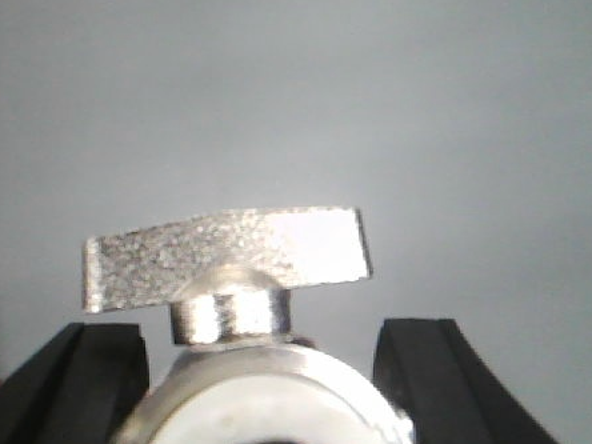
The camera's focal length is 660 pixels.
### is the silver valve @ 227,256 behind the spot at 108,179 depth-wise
No

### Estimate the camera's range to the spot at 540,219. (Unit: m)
Looks like 1.345 metres.

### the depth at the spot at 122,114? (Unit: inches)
About 55.5 inches from the camera.

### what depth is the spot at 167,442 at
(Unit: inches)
About 4.1 inches from the camera.

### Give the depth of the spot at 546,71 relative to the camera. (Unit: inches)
58.3 inches.

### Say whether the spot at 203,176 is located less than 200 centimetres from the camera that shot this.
Yes

